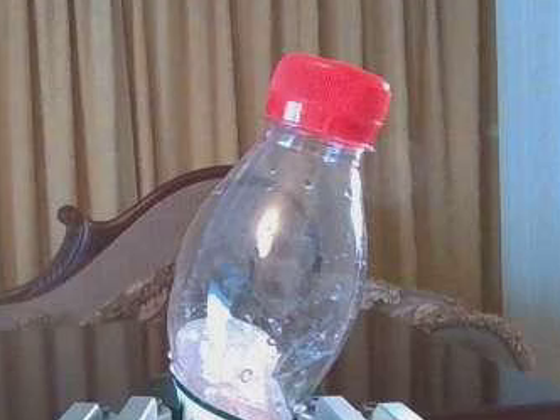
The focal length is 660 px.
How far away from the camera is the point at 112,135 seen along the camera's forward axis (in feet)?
8.15

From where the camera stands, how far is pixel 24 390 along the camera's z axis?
1.889ft

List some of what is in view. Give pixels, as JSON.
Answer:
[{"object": "bottle", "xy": [272, 267]}]

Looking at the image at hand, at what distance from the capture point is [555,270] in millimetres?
2208

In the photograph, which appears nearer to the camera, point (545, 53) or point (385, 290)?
point (385, 290)

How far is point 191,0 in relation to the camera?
2.65 meters

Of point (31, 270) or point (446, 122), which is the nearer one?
point (31, 270)

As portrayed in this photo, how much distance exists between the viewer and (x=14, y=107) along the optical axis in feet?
7.99

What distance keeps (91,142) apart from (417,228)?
1372 millimetres

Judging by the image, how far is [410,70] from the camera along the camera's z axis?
2848 mm

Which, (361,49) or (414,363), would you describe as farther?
(361,49)

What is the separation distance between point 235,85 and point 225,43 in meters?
0.17

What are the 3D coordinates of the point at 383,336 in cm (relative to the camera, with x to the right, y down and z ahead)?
(12.2, 15.2, 80.6)

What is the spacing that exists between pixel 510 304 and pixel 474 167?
70.8 cm

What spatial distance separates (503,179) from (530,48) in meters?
0.46

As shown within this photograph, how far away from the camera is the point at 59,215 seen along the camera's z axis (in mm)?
2018

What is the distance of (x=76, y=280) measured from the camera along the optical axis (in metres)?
1.99

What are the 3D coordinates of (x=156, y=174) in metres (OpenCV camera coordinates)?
(-0.495, -0.141, 2.594)
